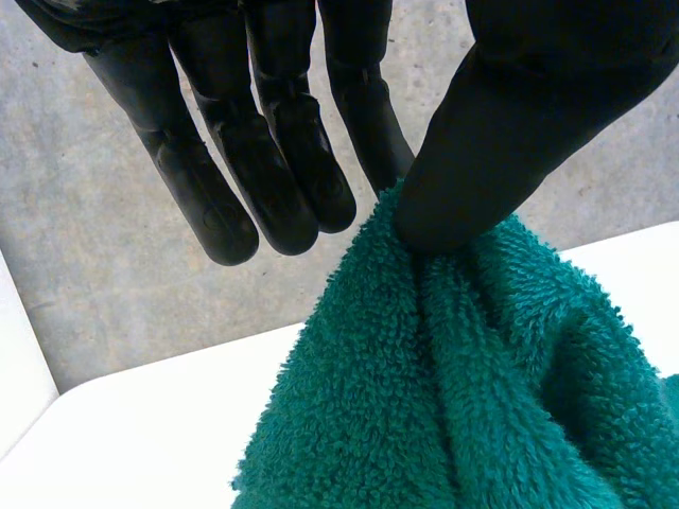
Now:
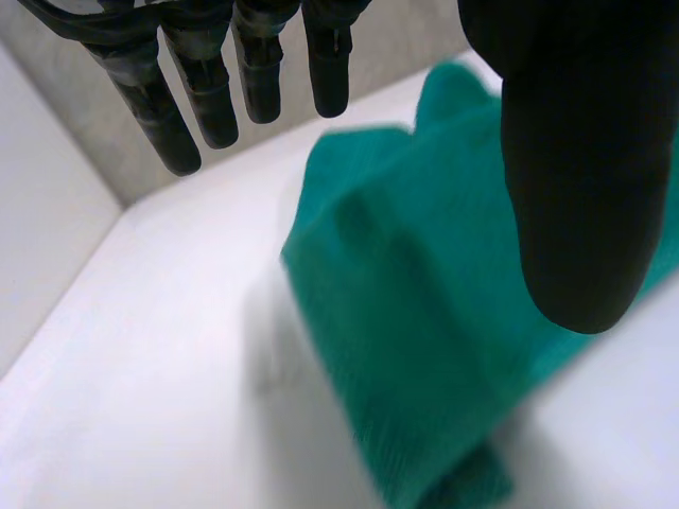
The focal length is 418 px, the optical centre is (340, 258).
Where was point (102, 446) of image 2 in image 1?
out of view
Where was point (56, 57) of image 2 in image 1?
[41, 239]
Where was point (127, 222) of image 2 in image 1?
[57, 417]
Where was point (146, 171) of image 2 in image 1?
[98, 354]
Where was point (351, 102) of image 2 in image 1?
hidden
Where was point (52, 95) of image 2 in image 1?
[23, 271]
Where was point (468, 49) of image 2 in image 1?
hidden
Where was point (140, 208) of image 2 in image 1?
[77, 398]
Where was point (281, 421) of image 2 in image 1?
out of view
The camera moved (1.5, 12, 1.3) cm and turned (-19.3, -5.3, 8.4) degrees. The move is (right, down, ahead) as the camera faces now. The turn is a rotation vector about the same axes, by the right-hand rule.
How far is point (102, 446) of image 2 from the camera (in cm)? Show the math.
In image 1: out of view, so can't triangulate
Depth ≈ 22.8 cm
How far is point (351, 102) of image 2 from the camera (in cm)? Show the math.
In image 1: hidden, so can't triangulate
Depth ≈ 70.9 cm
